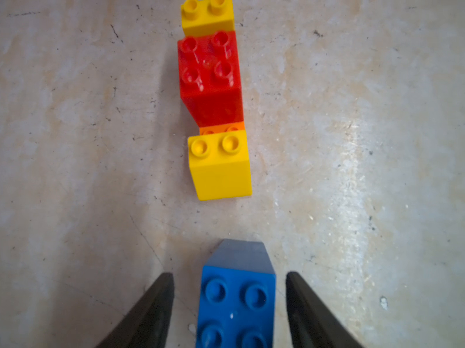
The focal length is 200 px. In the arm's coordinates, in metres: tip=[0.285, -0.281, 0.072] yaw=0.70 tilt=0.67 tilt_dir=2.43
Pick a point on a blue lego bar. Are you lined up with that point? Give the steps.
Blue lego bar: at (235, 307)
Going straight down, the gripper lands at: (227, 282)
Offset right in the picture ≈ 0.005 m
Offset up in the picture ≈ -0.002 m
Picture right, in the arm's axes = (cos(yaw), sin(yaw)) = (cos(0.70), sin(0.70)) = (0.765, 0.644)
Picture up, in the arm's axes = (-sin(yaw), cos(yaw)) = (-0.644, 0.765)
Move = offset right × picture right + offset up × picture up = 0.005 × (0.765, 0.644) + (-0.002) × (-0.644, 0.765) = (0.005, 0.002) m
Target = tip + move = (0.285, -0.281) + (0.005, 0.002) = (0.290, -0.279) m
Distance to move = √(0.005² + 0.002²) = 0.005 m
Lined up (within 0.02 m)? 0.005 < 0.02, so yes
